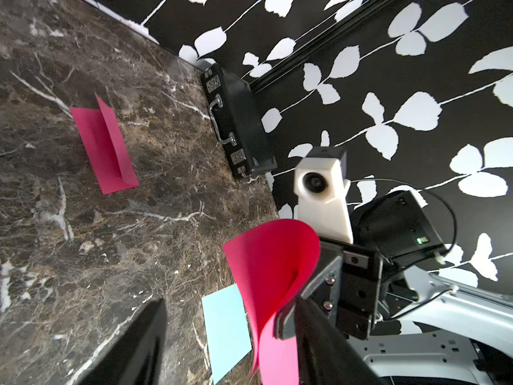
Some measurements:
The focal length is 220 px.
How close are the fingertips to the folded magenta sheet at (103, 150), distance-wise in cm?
about 29.1 centimetres
